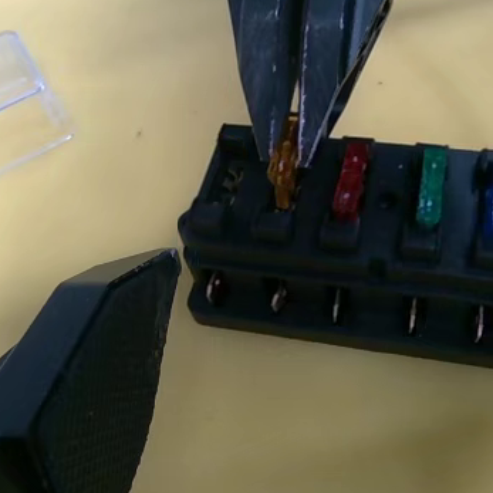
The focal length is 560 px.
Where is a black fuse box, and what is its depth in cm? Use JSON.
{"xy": [451, 293], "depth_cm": 11.8}
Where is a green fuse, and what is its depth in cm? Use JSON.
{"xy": [429, 212], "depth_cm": 11.7}
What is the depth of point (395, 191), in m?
0.13
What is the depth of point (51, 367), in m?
0.06
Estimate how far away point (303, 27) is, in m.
0.11
